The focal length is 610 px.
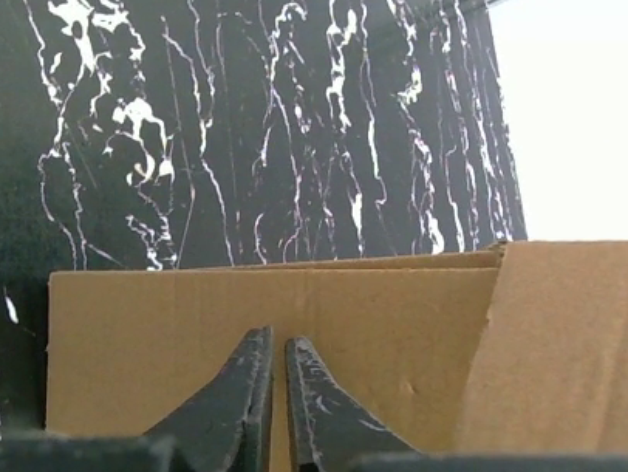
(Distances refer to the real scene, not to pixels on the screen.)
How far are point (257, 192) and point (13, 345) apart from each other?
6.70 inches

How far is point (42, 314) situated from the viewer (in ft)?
0.76

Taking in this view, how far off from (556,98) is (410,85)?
34.0 cm

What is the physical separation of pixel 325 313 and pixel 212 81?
0.751ft

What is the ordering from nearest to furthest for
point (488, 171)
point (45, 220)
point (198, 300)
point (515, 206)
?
point (198, 300) → point (45, 220) → point (488, 171) → point (515, 206)

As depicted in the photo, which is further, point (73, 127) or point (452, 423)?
point (73, 127)

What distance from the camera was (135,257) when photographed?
10.82 inches

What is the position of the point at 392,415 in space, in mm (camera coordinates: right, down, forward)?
(18, 42, 138)

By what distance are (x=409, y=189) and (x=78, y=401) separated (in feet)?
1.18

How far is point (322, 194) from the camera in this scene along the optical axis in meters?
0.41

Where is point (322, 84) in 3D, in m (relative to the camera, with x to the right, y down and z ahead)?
(0.006, -0.108, 0.437)

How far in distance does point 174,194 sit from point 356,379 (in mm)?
187

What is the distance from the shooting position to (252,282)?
16.2 centimetres

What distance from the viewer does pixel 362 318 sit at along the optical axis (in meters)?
0.14

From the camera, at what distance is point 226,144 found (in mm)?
341

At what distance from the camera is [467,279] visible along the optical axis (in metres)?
0.13

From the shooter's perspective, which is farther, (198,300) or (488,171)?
(488,171)

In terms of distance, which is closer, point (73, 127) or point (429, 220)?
point (73, 127)

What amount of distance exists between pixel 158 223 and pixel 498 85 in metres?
0.60

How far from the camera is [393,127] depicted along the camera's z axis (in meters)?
0.51

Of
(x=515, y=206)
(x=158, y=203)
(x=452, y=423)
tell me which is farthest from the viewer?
(x=515, y=206)

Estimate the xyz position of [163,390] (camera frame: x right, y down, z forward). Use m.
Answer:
(-0.046, 0.047, 0.178)

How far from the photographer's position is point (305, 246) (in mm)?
382
